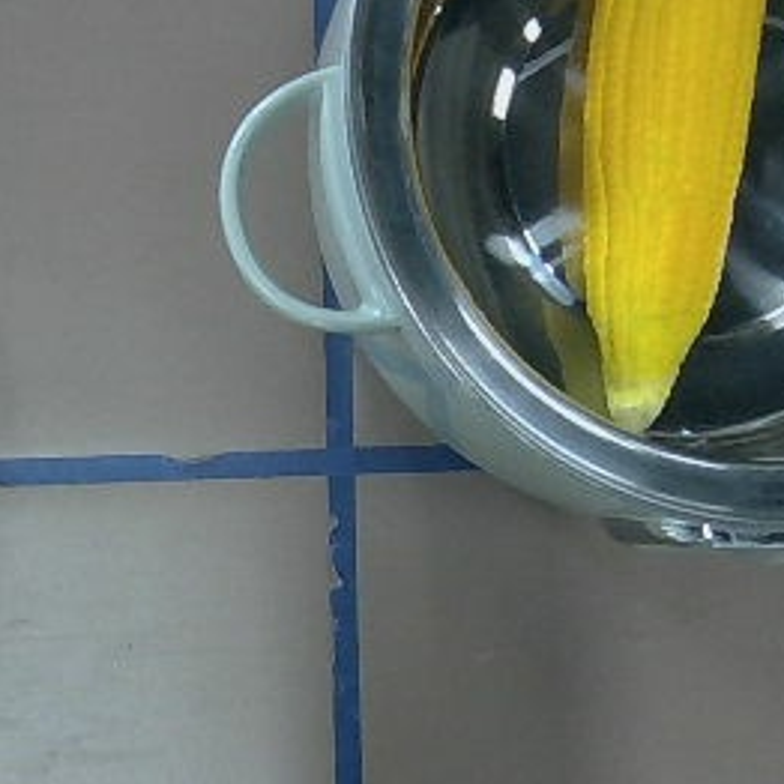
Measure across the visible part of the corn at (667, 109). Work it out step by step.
Physical size ≈ 4.8 cm
Edges: (583, 100), (747, 118)
Size in the image = √((747 − 583)² + (118 − 100)²) = 165 px
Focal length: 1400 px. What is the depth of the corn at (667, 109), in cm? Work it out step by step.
Depth = focal length × physical size ÷ size in the image = 1400 × 4.8 ÷ 165 = 40.7 cm
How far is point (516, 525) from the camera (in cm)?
50.4
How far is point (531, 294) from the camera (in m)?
0.452
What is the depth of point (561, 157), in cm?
45.5
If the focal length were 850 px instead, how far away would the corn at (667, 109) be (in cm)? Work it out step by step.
Depth = focal length × physical size ÷ size in the image = 850 × 4.8 ÷ 165 = 24.7 cm
